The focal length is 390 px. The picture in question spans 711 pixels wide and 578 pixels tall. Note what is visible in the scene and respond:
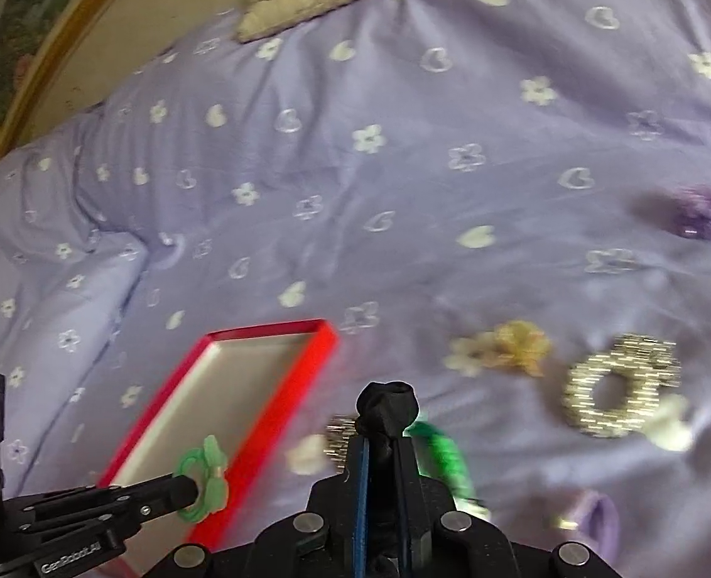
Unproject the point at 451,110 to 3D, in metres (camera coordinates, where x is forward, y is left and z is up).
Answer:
(0.484, -0.127, 0.250)

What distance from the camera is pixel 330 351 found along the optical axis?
36.9cm

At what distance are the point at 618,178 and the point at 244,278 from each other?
1.740 ft

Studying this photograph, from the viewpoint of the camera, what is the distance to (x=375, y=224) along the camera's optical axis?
49.4cm

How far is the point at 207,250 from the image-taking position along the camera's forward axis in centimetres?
68.9

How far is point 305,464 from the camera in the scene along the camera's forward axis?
0.26m

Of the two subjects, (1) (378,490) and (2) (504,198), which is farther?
(2) (504,198)

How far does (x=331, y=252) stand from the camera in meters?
0.51

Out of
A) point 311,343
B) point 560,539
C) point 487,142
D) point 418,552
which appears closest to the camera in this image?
point 418,552

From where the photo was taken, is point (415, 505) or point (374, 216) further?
point (374, 216)

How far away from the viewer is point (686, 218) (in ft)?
0.83

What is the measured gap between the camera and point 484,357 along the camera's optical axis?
0.884ft

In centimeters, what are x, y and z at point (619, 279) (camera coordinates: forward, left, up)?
(25.5, -20.8, 1.5)

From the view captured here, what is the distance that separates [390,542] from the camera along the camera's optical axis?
0.320 feet

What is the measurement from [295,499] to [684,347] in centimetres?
28.9

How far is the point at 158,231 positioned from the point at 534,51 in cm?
76.6

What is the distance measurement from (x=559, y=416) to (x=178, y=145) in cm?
71.8

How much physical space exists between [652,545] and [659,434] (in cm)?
6.8

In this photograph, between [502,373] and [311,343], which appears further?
[311,343]

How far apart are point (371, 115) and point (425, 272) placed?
0.28 meters

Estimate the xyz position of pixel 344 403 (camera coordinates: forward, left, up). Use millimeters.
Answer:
(303, 9, -92)

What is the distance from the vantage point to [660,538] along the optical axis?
11.1cm

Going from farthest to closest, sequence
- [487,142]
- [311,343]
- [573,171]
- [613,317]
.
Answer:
[487,142] → [573,171] → [311,343] → [613,317]
